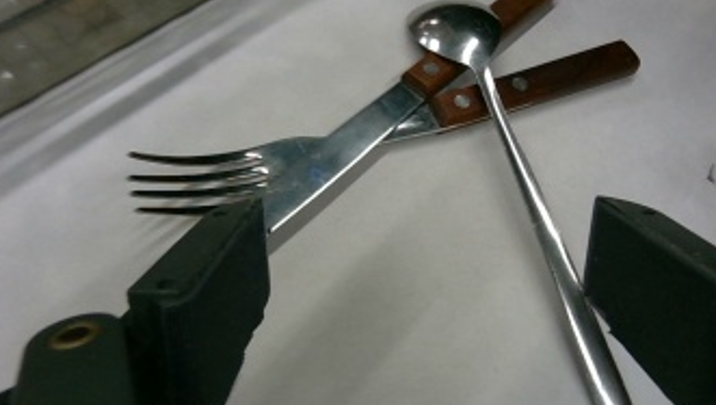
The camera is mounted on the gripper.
(1) What's the camera's distance to point (567, 122)? (in centimetres) Just the number.
Solution: 18.6
(2) Could you work out the distance between point (230, 157) and point (567, 122)? (in centimetres) Just the number.
Solution: 13.3
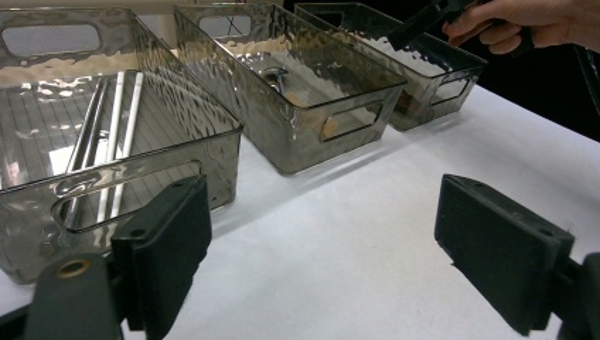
(3) What's the camera's distance to point (200, 87)? (in centimetres) Just the number.
Solution: 25.1
(4) Could you work out the distance between point (200, 87) and point (469, 184)? (in centimetres) Just the number.
Solution: 22.3
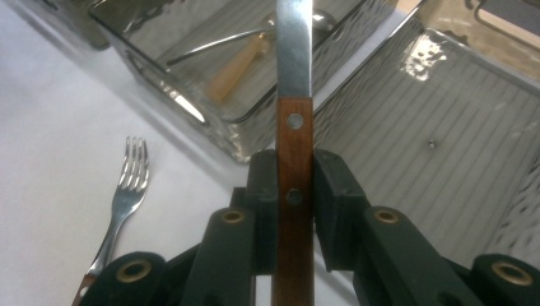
(5) What's the camera's distance to point (347, 70)? (in centimetres) Just the number.
Solution: 27.0
(6) Could you work out the distance between point (347, 70) and point (140, 177)? (in centimetres) Just the number.
Solution: 21.3
